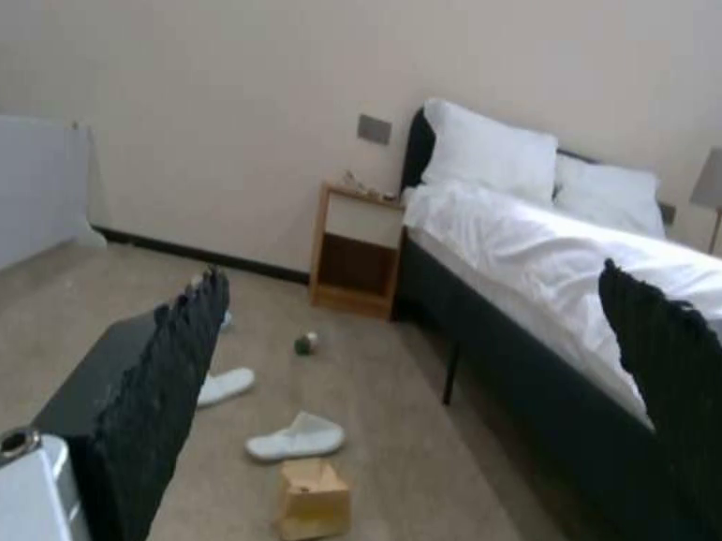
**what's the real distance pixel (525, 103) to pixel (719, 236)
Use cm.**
159 cm.

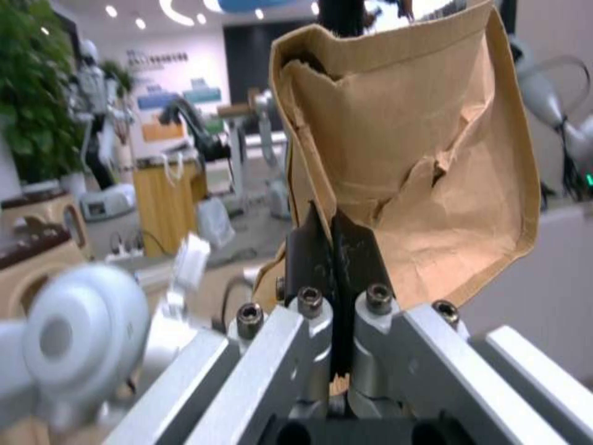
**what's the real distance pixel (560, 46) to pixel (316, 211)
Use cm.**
219 cm.

